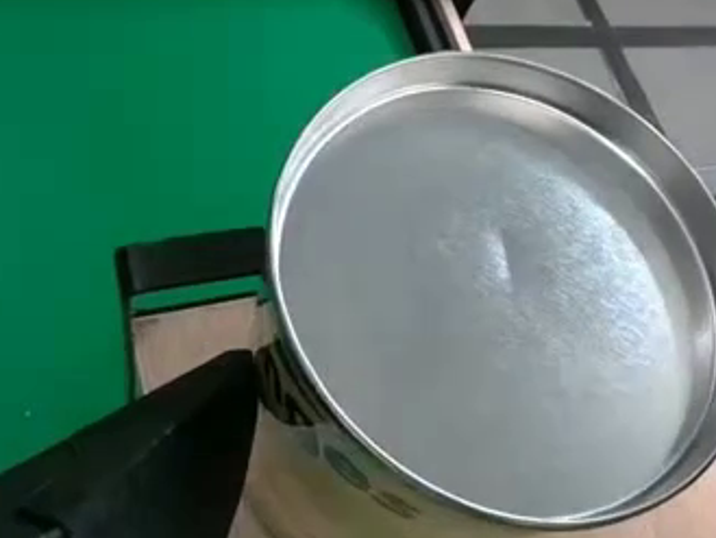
What depth does the camera see the spot at pixel (636,356) at? Answer in centimetres. Digits only. -> 10.1
Please report the distance between the lens and the spot at pixel (238,432). Answer in centimetres. Digits only. -> 9.9
The spot at pixel (146,186) is how far from the camera? Answer in centimetres. Digits only. -> 35.0
what is distance of the spot at pixel (540,5) to the camera
Answer in centimetres. Digits only. -> 176.6
Which has the larger depth value, the spot at pixel (632,279) or the spot at pixel (68,153)? -> spot at pixel (68,153)
The spot at pixel (68,153) to the spot at pixel (146,186), how far? Answer in centimetres. Digits only. -> 3.8
Range to the spot at pixel (495,238)? Answer in centimetres. Digits only. -> 10.5
Any idea how far the spot at pixel (238,432) is from the spot at pixel (540,5)? Answer in centimetres. Digits only. -> 187.1
